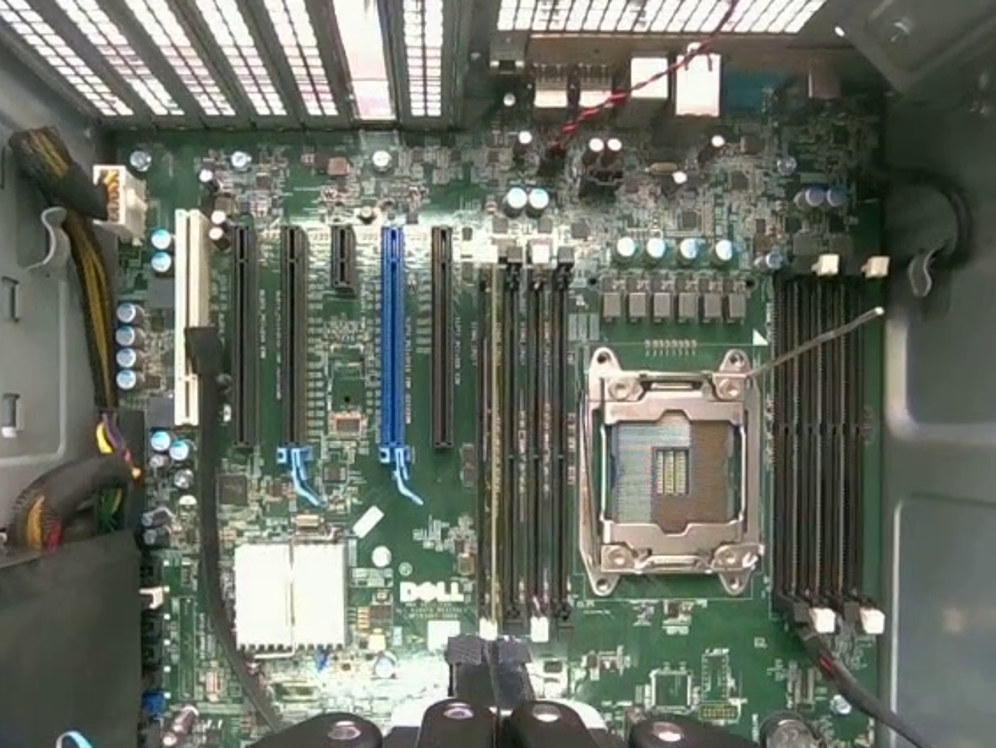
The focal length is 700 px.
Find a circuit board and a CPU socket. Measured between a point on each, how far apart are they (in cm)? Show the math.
Circuit board: at (415, 537), depth ≈ 28.8 cm
CPU socket: at (668, 468), depth ≈ 28.7 cm
Difference across the image ≈ 10.9 cm
Depth difference = 28.8 - 28.7 = 0.1 cm
Total distance = √(difference across the image² + depth difference²) = √(10.9² + 0.1²) = 10.9 cm
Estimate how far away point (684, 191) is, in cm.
29.0
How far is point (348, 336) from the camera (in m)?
0.288
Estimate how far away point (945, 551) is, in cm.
25.9
